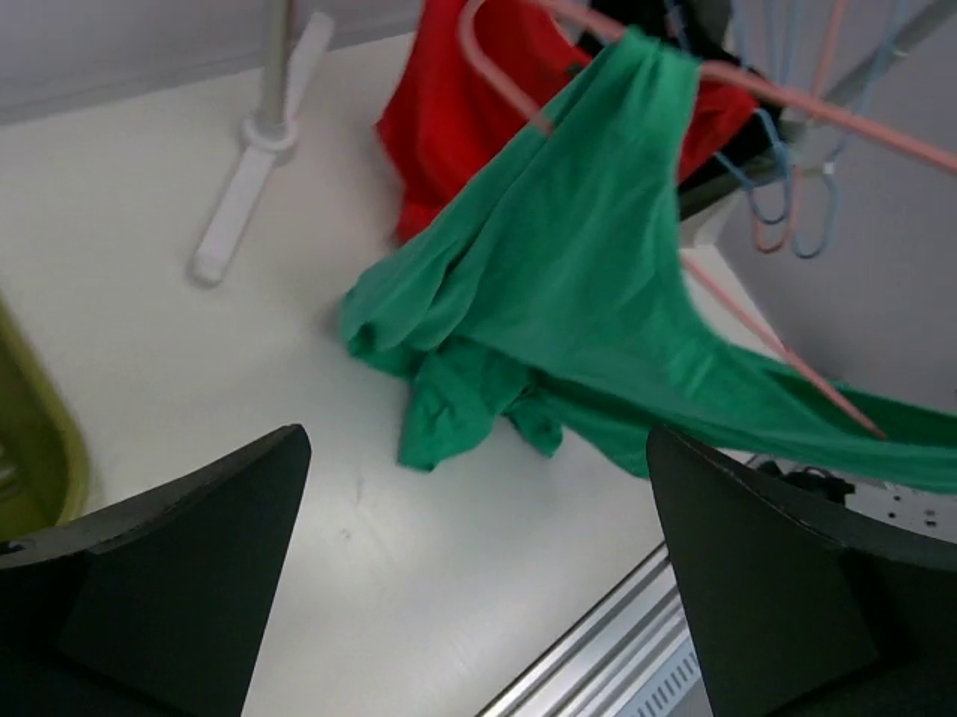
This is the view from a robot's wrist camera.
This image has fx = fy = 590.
### I want to know the distance between the gripper fingertips and the teal garment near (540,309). [meters]
0.177 metres.

